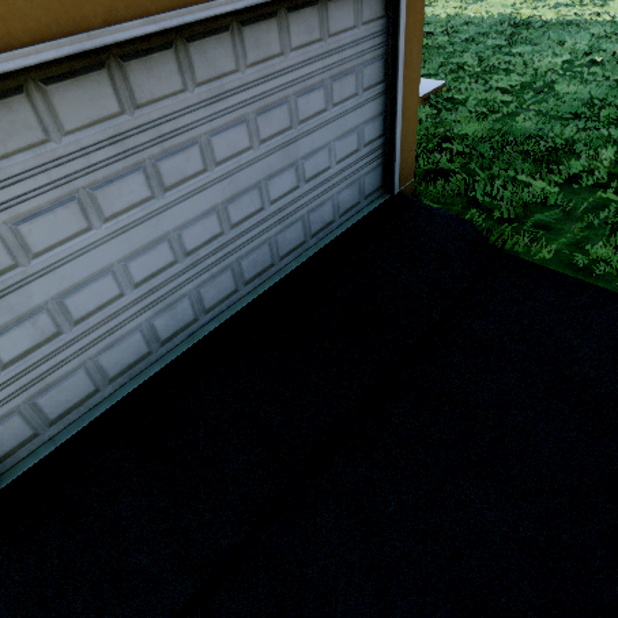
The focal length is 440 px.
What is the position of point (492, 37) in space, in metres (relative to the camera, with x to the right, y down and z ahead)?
(5.15, -7.71, 11.72)

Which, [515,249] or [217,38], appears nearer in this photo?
[217,38]

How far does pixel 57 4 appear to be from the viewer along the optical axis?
210cm

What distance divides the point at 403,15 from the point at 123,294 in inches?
150

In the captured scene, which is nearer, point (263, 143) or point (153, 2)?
point (153, 2)

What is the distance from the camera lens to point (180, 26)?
2717 mm

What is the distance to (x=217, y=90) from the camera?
3136mm

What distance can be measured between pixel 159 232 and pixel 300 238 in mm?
1738

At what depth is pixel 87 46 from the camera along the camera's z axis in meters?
2.26

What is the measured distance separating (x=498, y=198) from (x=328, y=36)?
338cm

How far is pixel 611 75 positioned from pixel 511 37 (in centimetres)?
418

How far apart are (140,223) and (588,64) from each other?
1147cm

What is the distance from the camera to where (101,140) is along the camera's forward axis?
2686mm

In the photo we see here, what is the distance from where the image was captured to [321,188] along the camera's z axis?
459 cm

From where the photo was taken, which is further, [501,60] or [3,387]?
[501,60]

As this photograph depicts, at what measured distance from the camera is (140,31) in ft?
7.97

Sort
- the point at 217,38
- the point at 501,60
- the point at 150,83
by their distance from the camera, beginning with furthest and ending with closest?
1. the point at 501,60
2. the point at 217,38
3. the point at 150,83

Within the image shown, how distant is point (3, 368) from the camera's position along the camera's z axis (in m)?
2.90

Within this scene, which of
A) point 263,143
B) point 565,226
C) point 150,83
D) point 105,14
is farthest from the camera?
point 565,226

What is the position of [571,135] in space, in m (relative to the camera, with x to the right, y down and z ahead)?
(4.27, -2.87, 6.99)

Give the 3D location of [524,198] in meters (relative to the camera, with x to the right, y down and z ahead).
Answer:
(2.87, -1.52, 5.78)

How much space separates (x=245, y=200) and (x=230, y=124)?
0.70 metres

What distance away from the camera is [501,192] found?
19.3 ft
